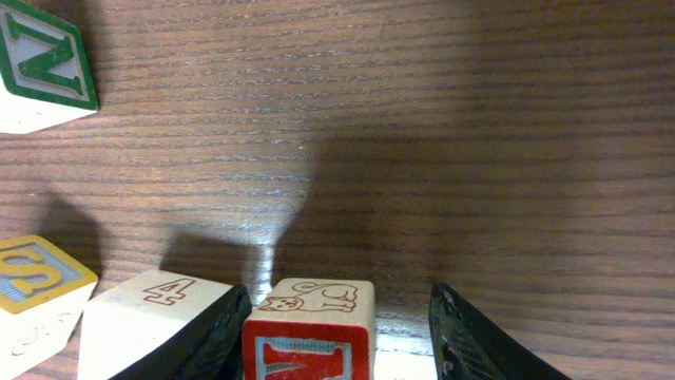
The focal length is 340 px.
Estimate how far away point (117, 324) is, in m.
0.09
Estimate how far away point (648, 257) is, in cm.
9.4
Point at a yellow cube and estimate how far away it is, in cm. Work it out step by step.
Location: (47, 283)
Opposite edges: (49, 242), (49, 357)
Span in the image = 357 − 242 = 115 px
Physical span ≈ 3.9 cm
Depth = focal length × physical span / span in the image = 340 × 3.9 / 115 = 11.5 cm
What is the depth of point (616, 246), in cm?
9.5
